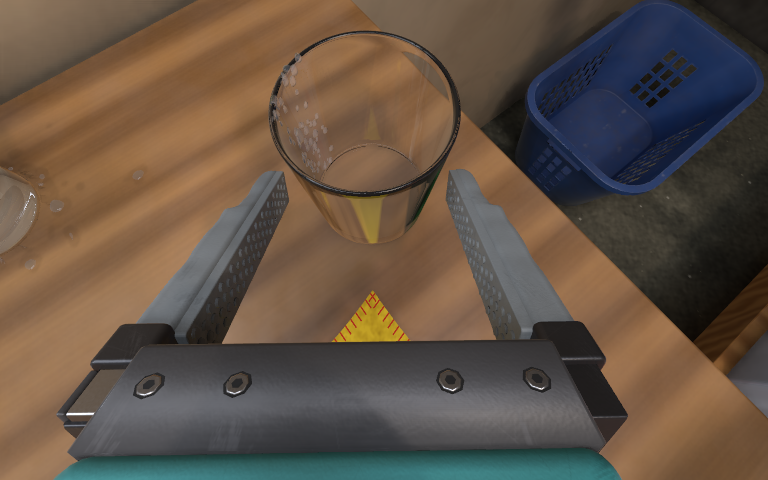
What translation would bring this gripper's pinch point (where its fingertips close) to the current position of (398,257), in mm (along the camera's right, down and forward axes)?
(18, 39, 46)

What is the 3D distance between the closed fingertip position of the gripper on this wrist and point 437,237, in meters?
0.071

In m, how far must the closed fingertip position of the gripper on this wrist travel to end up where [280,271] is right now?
0.086

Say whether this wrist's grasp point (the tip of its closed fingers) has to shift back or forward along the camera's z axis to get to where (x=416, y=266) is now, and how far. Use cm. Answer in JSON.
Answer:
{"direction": "forward", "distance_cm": 4.4}

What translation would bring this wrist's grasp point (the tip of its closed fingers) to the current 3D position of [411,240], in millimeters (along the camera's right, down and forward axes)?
(27, 28, 49)

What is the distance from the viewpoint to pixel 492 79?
2.747 ft

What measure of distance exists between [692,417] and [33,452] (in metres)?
0.372

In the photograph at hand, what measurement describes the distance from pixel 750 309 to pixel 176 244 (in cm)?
101.1

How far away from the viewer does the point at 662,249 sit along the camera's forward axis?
0.988 metres

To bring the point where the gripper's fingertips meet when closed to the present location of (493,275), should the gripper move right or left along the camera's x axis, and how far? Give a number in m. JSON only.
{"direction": "right", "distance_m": 0.042}

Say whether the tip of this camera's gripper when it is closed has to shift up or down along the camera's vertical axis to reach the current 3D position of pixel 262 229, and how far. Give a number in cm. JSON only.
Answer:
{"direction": "down", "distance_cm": 2.4}

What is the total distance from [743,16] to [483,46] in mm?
1278

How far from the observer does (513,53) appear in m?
0.794

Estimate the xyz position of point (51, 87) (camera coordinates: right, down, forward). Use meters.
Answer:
(-0.251, -0.115, 0.246)

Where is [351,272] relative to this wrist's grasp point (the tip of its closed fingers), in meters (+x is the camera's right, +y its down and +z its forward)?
(-0.012, 0.049, 0.043)

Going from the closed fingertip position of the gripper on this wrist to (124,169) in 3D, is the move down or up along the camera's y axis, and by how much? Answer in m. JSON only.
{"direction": "up", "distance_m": 0.022}

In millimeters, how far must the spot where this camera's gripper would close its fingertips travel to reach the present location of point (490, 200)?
99

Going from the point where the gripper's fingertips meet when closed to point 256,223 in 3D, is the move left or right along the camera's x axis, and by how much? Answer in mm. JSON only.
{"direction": "left", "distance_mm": 40}

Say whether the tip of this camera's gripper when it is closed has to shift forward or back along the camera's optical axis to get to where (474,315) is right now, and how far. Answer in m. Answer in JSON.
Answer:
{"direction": "forward", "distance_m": 0.036}

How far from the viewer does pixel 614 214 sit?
1018 mm
